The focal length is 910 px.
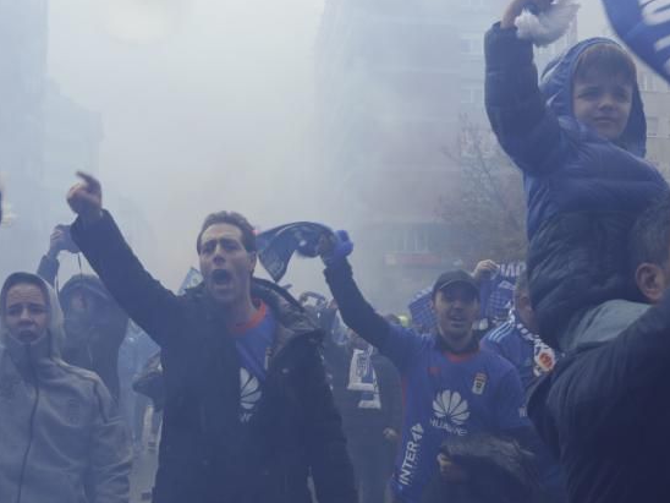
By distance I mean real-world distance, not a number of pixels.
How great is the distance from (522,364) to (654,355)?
3419 mm

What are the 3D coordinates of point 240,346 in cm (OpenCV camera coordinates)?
(-32, 33, 309)

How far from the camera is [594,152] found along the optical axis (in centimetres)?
177

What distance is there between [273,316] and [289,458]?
52cm

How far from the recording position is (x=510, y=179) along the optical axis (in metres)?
26.6

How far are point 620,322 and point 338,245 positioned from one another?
8.56 feet

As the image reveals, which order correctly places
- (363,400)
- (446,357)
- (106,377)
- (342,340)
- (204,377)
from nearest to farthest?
1. (204,377)
2. (446,357)
3. (106,377)
4. (363,400)
5. (342,340)

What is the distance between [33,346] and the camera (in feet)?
10.7

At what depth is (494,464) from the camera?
3636 millimetres

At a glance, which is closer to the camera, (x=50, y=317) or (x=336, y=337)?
(x=50, y=317)

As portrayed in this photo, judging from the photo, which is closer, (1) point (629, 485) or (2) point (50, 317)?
(1) point (629, 485)

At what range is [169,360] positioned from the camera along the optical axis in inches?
120

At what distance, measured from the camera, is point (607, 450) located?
149 cm

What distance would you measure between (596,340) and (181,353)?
1.81 m

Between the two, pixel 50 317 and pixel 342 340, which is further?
pixel 342 340

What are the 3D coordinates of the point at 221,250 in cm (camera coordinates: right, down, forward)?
(-39, 0, 314)

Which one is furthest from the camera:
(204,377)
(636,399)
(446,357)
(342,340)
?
(342,340)

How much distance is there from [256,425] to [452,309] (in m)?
1.36

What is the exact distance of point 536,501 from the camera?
3.68 metres

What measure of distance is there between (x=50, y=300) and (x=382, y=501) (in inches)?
175

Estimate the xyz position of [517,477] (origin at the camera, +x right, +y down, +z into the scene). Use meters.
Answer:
(0.72, 0.90, 3.62)

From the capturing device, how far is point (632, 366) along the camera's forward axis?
1325 mm

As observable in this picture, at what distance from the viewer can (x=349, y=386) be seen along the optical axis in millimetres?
7658
